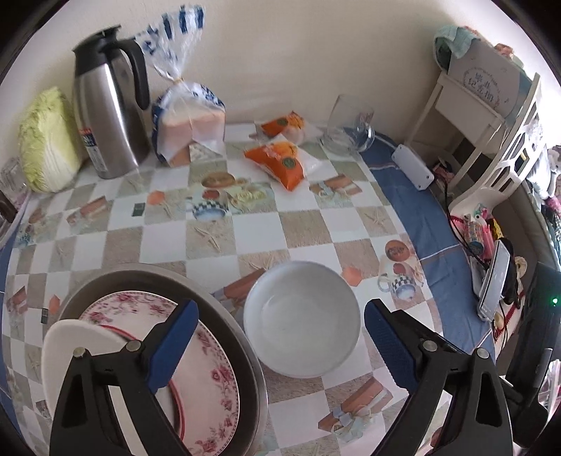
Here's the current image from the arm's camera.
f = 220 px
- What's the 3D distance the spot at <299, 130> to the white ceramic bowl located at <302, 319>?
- 13.6 inches
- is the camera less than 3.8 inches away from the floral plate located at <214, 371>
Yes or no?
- no
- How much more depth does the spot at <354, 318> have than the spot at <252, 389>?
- 2.0 inches
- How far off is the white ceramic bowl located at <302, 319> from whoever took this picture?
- 9.0 inches
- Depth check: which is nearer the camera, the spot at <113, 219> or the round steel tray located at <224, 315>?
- the round steel tray located at <224, 315>
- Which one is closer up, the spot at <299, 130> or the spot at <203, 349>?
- the spot at <203, 349>
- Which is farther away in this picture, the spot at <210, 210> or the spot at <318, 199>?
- the spot at <318, 199>
